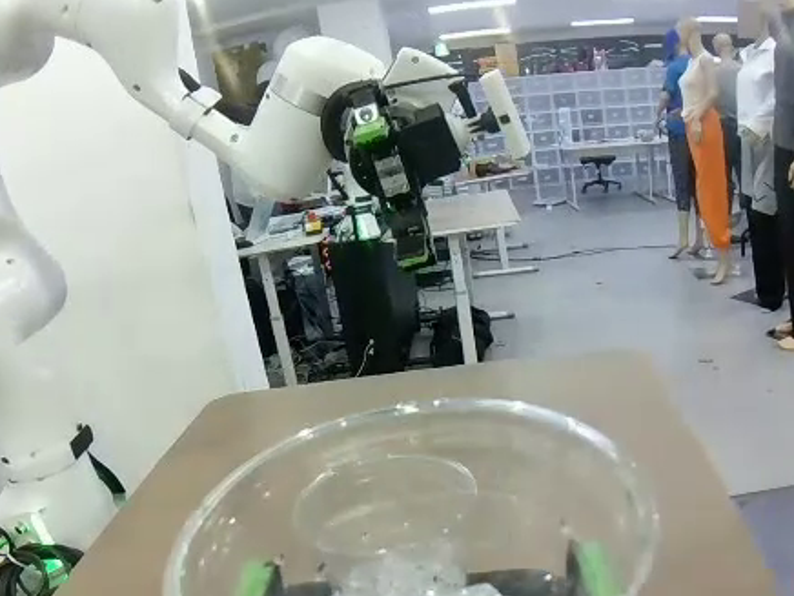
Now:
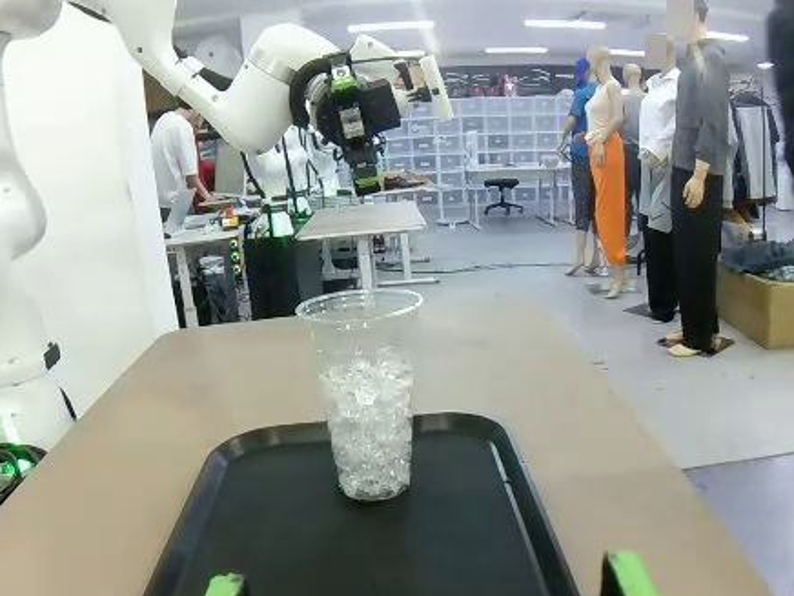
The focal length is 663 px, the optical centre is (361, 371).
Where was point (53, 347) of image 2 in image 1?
[84, 429]
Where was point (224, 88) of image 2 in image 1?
[248, 123]
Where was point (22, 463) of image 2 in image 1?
[53, 565]
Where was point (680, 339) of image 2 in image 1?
[789, 331]
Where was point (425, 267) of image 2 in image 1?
[522, 253]
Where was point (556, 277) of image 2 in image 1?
[659, 261]
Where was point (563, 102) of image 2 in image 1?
[654, 74]
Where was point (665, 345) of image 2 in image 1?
[775, 337]
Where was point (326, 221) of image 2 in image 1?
hidden
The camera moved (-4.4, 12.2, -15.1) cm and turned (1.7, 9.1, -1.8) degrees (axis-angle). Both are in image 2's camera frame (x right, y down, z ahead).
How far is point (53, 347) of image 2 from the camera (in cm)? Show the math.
In image 1: (84, 429)
Lens distortion: too large to triangulate
Estimated depth ~ 90.5 cm
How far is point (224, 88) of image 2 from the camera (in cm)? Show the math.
In image 1: (248, 123)
Lens distortion: too large to triangulate
Estimated depth ~ 80.6 cm
